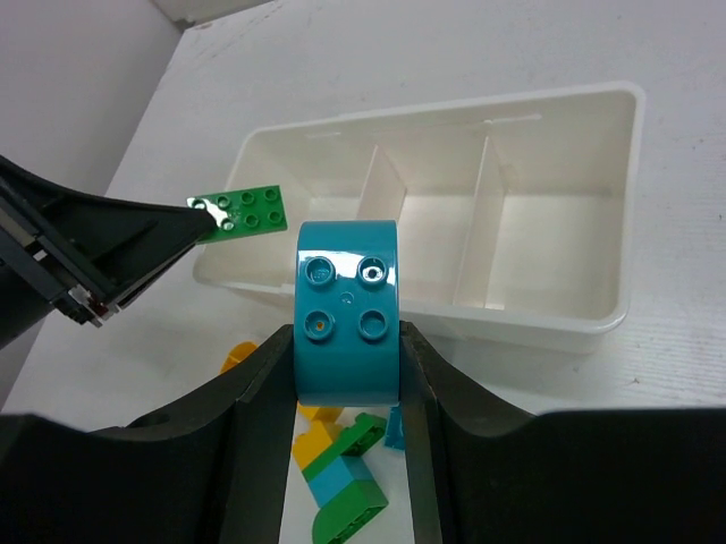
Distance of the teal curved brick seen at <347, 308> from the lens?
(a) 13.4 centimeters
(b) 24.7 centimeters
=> a
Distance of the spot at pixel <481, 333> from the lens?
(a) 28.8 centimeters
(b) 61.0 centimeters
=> a
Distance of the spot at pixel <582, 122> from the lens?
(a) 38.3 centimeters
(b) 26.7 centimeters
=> b
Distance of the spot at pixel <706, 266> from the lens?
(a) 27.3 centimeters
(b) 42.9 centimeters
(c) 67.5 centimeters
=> a
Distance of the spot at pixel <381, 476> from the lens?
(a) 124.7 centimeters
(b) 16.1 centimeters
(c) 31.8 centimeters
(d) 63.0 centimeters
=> c
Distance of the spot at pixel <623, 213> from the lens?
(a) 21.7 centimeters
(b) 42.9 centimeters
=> a
